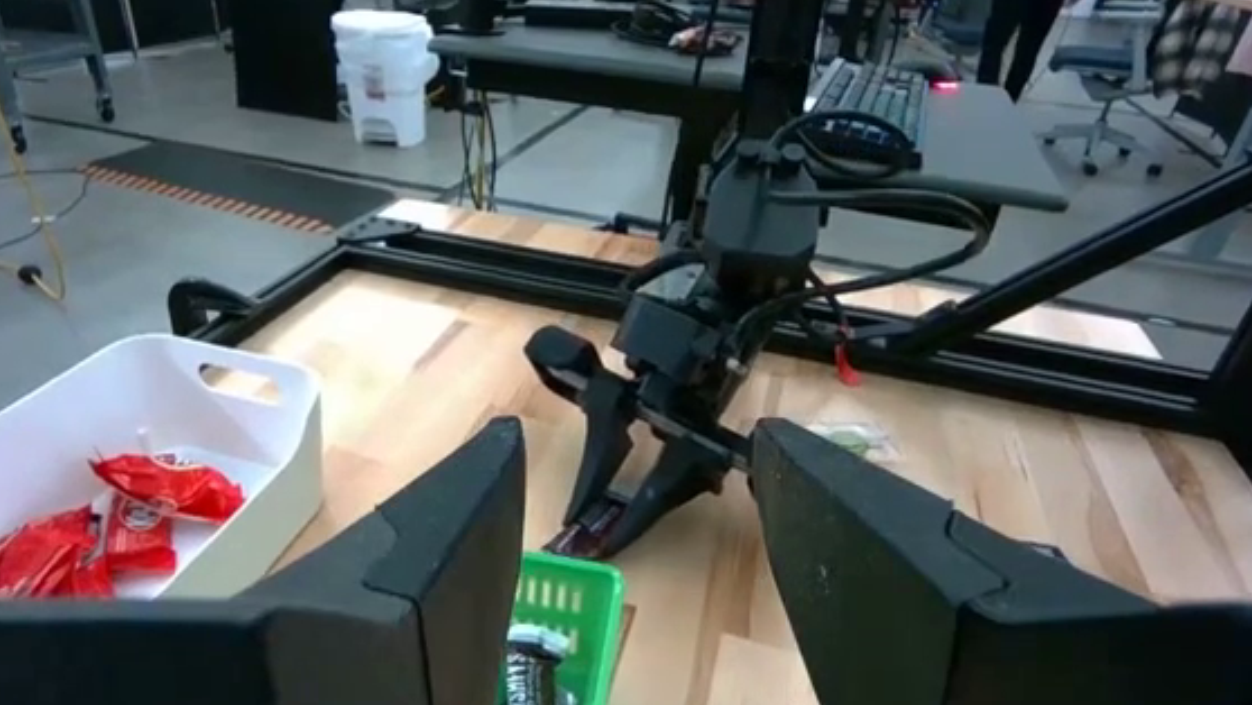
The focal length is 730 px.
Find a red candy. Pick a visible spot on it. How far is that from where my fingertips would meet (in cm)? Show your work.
Where the fingertips would meet: pixel (644, 448), depth ≈ 11.0 cm
Red candy: pixel (137, 551), depth ≈ 37.1 cm
Ahead = object depth - fingertip depth = 37.1 - 11.0 = 26.1 cm
Right of the fingertips ≈ -23.6 cm
Down from the fingertips ≈ 9.9 cm
Total distance = √(ahead² + right² + down²) = √(26.1² + (-23.6)² + 9.9²) = 36.6 cm
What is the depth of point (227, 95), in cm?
462.4
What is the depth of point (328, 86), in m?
3.983
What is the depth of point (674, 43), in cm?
102.6
